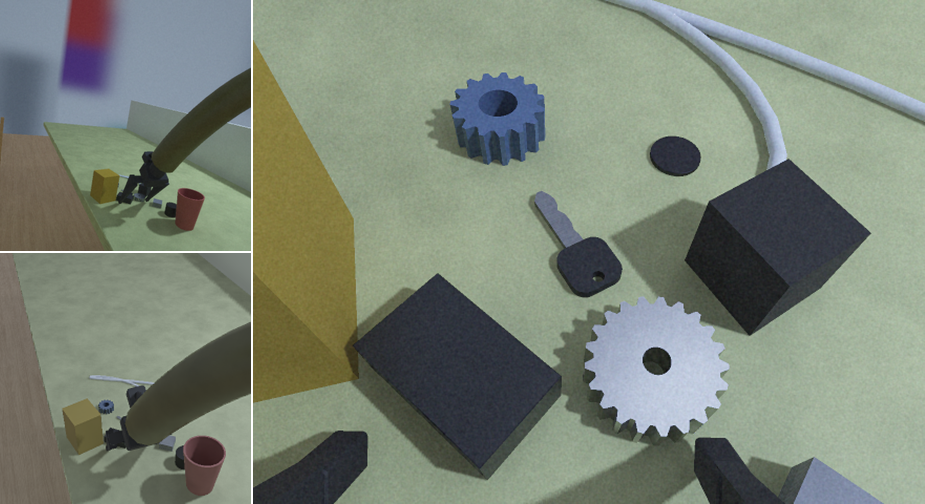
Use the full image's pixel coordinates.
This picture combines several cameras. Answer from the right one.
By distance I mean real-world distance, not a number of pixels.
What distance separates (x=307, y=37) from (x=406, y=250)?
5.00 inches

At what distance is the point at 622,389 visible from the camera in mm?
136

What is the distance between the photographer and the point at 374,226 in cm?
17.3

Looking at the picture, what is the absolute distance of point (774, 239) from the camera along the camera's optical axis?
0.140 meters

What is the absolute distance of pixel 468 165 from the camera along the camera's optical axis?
19.0cm

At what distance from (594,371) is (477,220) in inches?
2.78

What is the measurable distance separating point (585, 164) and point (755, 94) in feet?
0.263

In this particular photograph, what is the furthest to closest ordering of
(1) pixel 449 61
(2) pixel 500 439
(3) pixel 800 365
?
(1) pixel 449 61 → (3) pixel 800 365 → (2) pixel 500 439

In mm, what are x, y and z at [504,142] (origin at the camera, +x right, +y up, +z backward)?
(-30, 39, -182)

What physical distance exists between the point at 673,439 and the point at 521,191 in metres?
0.099

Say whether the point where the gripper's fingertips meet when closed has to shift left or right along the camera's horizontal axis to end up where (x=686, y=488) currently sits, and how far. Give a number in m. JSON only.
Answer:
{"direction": "right", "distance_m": 0.040}

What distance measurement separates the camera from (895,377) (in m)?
0.155

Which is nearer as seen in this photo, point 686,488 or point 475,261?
point 686,488

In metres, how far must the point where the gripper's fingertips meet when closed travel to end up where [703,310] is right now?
0.069

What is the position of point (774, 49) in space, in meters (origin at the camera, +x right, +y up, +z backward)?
(0.084, 0.092, -0.231)

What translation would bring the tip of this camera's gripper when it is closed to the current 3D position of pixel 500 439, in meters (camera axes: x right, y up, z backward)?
(-0.007, 0.007, 0.009)

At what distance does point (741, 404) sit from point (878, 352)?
0.049 meters

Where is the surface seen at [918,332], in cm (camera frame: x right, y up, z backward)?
(10.6, -2.6, -16.3)

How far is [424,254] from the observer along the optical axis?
16.9 centimetres

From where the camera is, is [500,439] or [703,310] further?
[703,310]

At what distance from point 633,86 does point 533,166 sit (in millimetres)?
63

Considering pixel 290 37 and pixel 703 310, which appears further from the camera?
pixel 290 37

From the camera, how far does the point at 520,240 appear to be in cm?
17.4

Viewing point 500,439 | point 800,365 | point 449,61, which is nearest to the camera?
point 500,439

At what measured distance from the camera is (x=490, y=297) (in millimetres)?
162

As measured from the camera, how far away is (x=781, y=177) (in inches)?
5.99
